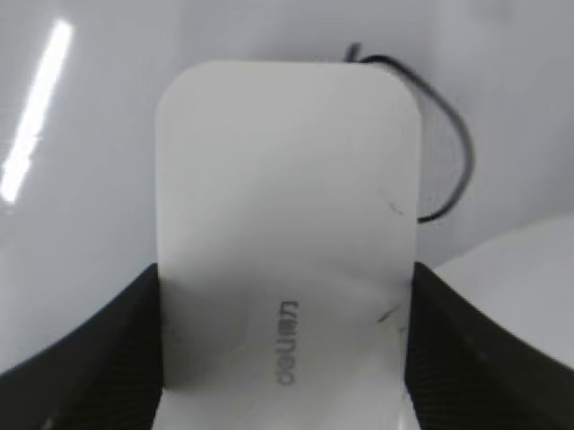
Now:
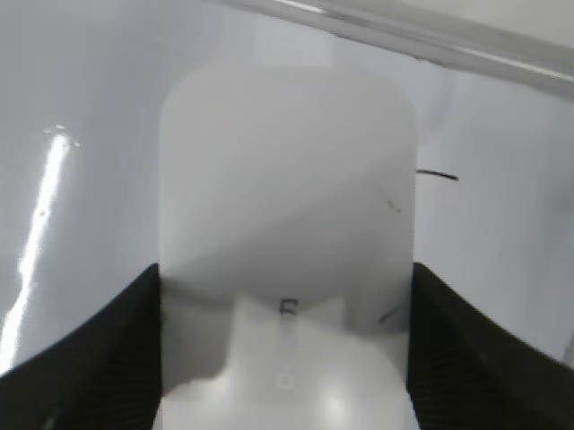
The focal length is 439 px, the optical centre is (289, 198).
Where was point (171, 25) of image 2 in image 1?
out of view
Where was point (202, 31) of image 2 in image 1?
out of view
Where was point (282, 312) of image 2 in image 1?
moved
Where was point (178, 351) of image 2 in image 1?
moved
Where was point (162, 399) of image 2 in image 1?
moved
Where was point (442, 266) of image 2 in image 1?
out of view
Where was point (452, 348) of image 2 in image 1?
on the gripper
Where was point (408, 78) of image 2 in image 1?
out of view
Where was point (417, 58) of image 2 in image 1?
out of view
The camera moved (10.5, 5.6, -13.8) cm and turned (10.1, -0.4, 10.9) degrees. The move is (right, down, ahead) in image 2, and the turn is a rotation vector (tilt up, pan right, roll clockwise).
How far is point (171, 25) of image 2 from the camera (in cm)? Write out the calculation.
Same point in image 1: out of view, so can't triangulate
Estimated depth ≈ 26.1 cm
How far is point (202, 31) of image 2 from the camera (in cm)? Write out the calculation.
Same point in image 1: out of view, so can't triangulate
Estimated depth ≈ 26.0 cm
